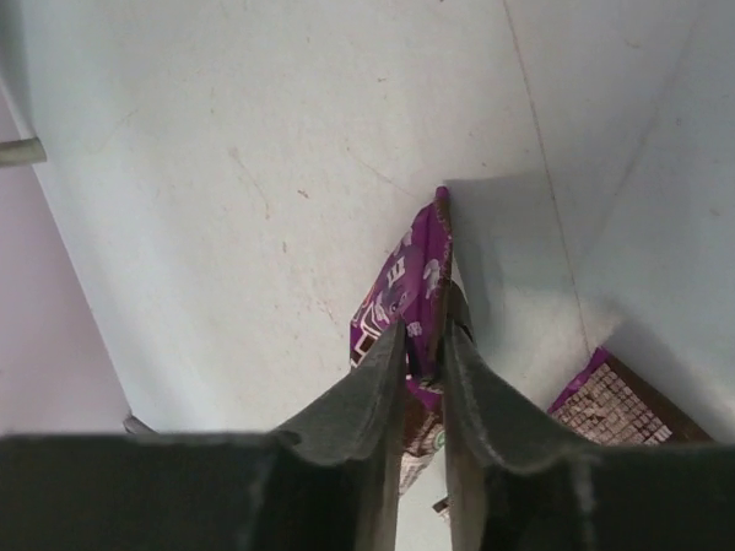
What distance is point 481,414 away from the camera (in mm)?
82

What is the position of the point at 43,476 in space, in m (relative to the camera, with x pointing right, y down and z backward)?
(-0.019, 0.012, -0.034)

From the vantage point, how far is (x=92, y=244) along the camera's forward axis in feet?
1.826

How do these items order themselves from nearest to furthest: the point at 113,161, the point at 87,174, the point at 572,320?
the point at 572,320 → the point at 113,161 → the point at 87,174

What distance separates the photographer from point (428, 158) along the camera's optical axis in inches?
6.55

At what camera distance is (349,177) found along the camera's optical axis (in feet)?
0.660

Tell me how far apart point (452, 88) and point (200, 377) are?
351mm

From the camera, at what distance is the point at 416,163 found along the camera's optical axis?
6.74 inches

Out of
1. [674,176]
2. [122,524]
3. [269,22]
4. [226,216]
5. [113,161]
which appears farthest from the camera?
[113,161]

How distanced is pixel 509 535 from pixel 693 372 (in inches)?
3.68

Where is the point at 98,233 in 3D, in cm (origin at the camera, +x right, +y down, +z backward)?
(-24.9, -3.9, -52.3)

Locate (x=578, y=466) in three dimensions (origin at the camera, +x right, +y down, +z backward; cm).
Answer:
(1.3, 1.2, -3.2)

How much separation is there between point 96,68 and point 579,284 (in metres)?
0.360

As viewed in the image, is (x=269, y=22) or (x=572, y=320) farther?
(x=269, y=22)

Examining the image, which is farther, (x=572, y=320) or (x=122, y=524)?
(x=572, y=320)

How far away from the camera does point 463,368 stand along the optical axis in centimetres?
10.5

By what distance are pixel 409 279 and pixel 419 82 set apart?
0.197 feet

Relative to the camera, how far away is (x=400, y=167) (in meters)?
0.178

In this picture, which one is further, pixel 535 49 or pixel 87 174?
pixel 87 174

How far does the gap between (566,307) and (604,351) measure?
0.017 m

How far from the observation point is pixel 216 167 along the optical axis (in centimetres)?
28.3

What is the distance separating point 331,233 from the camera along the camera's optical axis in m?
0.223

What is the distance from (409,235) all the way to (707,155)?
0.277ft
